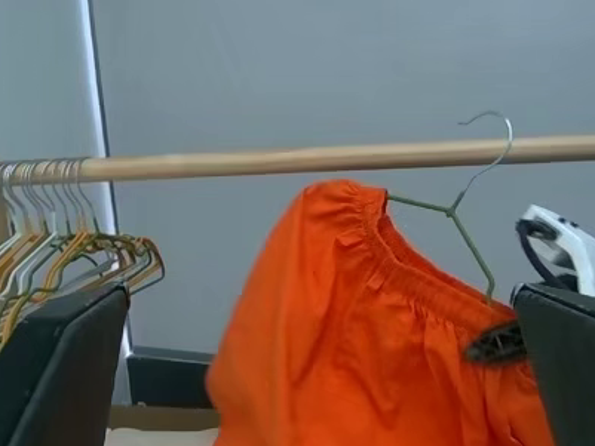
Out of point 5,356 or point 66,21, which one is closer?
point 5,356

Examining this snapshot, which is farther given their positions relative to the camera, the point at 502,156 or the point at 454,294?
the point at 502,156

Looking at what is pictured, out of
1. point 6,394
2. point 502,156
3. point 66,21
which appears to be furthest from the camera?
point 66,21

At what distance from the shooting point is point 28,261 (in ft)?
2.035

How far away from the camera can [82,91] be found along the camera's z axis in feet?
4.567

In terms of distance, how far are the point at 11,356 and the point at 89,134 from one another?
4.772 feet

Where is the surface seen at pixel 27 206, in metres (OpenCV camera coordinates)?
(-0.318, -0.020, 0.667)

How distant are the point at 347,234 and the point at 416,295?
77 mm

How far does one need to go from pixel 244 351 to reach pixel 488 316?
0.202 metres

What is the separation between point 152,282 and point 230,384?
314 mm

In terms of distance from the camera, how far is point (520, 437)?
42.6 centimetres

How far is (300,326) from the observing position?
18.50 inches

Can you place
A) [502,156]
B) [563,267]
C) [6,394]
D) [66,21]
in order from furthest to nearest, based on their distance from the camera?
[66,21] → [502,156] → [563,267] → [6,394]

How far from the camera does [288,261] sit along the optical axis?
0.485m

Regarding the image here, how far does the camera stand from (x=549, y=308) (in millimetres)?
96

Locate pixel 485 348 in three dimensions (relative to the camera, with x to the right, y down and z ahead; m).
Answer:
(0.139, 0.094, 0.433)

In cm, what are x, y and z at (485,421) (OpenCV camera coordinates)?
(14.4, 15.3, 44.3)

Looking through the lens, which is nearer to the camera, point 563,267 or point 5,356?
point 5,356

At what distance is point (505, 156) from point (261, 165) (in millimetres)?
253

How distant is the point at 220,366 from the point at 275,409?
82mm

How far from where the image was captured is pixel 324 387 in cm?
47.7

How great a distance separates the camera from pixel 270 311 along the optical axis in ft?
1.584

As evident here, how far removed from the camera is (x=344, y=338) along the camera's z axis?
0.485 m
